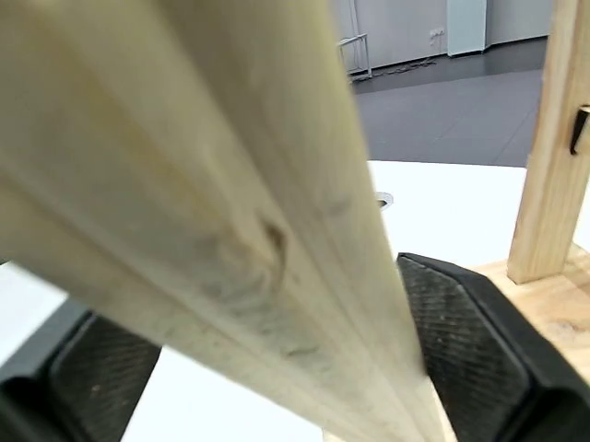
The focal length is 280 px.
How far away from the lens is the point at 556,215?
21.6 centimetres

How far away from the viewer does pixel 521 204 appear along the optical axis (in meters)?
0.224

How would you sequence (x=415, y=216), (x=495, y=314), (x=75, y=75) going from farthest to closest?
(x=415, y=216) → (x=495, y=314) → (x=75, y=75)

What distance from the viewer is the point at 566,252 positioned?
235 mm

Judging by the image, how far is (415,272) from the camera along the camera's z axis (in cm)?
8.1

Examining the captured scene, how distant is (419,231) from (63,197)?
13.85 inches

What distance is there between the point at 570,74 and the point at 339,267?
0.227m

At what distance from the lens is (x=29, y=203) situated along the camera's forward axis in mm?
38

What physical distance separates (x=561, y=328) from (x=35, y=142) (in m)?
0.298

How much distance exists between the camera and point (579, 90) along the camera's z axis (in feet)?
0.565

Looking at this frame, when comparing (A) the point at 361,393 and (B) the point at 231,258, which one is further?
(A) the point at 361,393

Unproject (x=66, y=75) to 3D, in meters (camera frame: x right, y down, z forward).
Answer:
(-0.026, -0.019, 0.032)

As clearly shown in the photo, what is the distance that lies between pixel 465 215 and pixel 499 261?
0.086 metres

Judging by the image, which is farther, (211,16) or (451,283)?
(451,283)

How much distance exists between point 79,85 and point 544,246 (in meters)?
0.304

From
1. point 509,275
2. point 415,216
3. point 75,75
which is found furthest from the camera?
point 415,216

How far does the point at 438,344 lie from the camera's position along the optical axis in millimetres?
73

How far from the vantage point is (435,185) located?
16.18 inches

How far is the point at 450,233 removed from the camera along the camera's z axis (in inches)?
12.59

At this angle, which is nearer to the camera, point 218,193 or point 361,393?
point 218,193

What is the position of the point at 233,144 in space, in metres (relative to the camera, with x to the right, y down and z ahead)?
(-0.008, -0.013, 0.039)

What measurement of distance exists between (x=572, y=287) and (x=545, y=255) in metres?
0.034

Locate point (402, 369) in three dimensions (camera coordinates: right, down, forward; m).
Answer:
(0.028, 0.034, 0.072)
